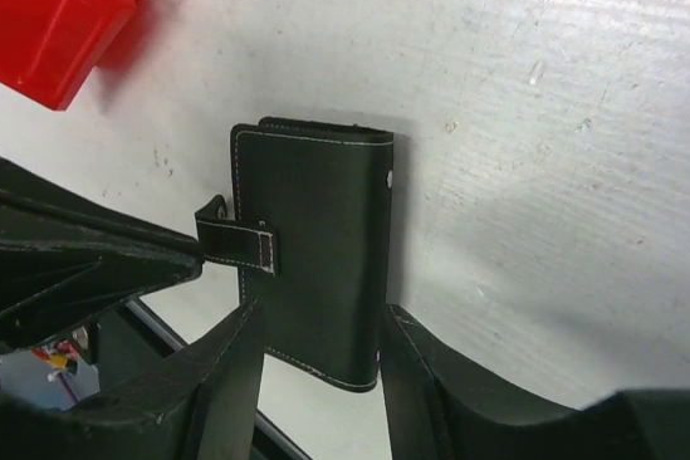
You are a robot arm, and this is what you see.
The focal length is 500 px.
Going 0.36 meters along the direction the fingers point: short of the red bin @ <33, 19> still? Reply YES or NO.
NO

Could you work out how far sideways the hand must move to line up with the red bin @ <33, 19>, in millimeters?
Left by 179 millimeters

